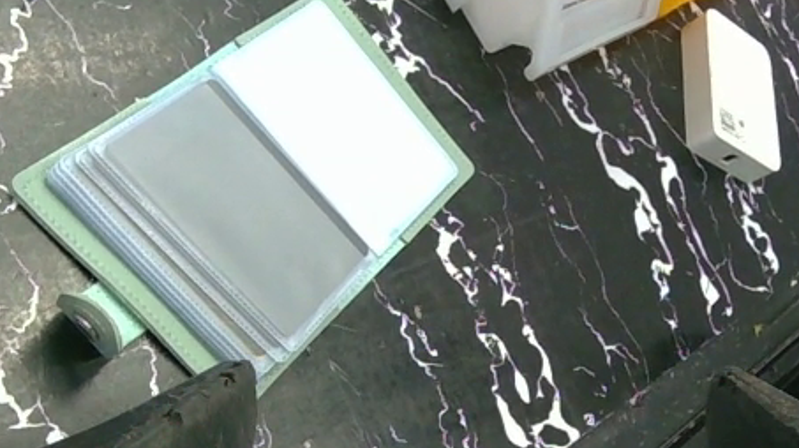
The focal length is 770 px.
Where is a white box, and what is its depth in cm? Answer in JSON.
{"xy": [725, 59], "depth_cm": 49.7}
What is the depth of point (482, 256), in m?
0.35
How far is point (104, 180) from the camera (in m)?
0.24
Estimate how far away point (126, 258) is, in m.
0.25
